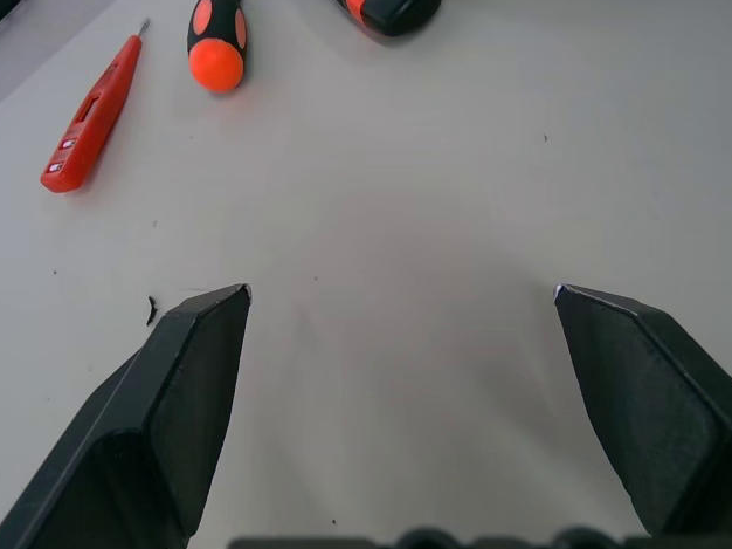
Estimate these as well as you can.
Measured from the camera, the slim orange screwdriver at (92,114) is 21.8 cm away.
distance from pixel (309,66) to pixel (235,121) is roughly 3.8 cm
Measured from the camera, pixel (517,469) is 9.5 cm away.
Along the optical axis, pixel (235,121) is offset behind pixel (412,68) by 2.6 cm.
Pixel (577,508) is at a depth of 8.8 cm.
